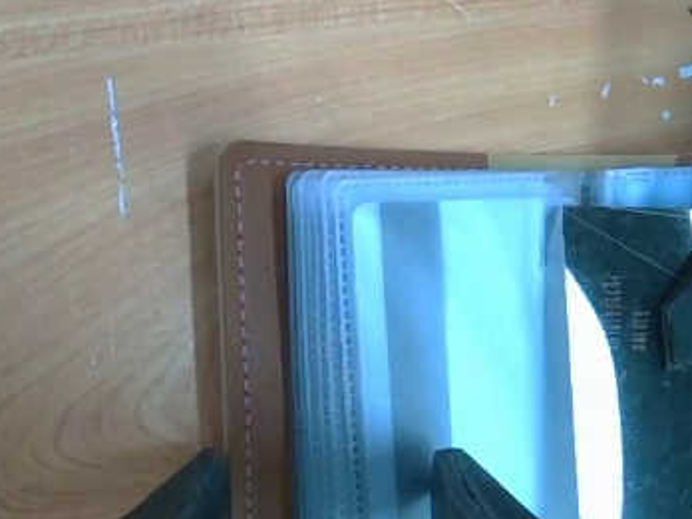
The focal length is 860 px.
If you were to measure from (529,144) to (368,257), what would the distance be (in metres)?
0.055

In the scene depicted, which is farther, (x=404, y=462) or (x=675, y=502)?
(x=675, y=502)

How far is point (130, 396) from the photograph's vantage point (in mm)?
144

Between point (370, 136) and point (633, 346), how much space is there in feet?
0.215

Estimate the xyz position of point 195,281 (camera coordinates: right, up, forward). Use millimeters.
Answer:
(-26, -4, 149)

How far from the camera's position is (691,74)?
0.662 ft

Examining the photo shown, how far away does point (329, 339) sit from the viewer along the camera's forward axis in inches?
5.62

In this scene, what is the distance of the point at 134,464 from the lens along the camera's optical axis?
5.64 inches

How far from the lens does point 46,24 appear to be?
0.461ft

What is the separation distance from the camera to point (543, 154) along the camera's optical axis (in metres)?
0.183

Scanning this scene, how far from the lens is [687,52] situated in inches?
7.92

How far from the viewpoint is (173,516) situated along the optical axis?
102 millimetres

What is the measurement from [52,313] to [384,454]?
0.060 m

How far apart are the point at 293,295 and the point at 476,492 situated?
0.049m

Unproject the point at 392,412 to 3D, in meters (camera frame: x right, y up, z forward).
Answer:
(0.008, -0.026, 0.145)

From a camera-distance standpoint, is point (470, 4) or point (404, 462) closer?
point (404, 462)

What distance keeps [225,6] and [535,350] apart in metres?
0.083

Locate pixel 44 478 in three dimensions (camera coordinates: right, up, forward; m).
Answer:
(-0.049, -0.036, 0.137)

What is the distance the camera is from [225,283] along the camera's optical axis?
14.7cm

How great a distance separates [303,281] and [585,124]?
0.079 metres
